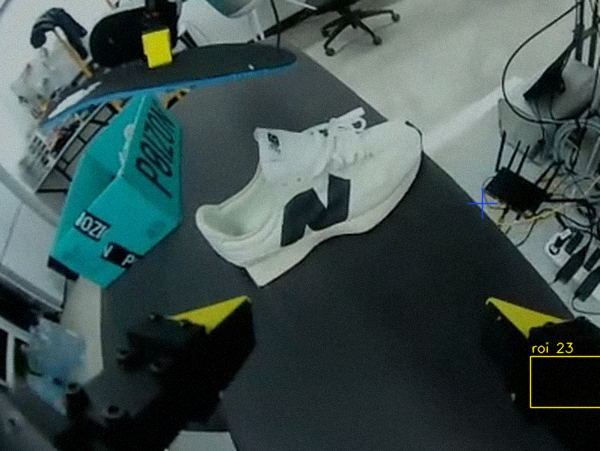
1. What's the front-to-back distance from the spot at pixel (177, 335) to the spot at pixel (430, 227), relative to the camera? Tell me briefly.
Looks like 26.4 centimetres.
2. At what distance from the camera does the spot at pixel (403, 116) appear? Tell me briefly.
Around 151.3 centimetres.
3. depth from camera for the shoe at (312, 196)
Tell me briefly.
Somewhere near 34.6 centimetres.
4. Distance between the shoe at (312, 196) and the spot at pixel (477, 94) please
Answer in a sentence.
It comes to 148.8 centimetres.
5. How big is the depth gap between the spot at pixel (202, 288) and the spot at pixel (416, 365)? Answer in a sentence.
I'd say 19.4 centimetres.
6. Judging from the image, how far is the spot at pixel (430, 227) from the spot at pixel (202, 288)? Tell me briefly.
34.0 centimetres or so.
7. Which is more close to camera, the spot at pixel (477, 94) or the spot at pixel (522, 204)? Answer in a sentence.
The spot at pixel (522, 204) is nearer.
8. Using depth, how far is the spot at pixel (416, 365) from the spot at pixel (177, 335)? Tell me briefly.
Roughly 26.9 centimetres in a straight line.
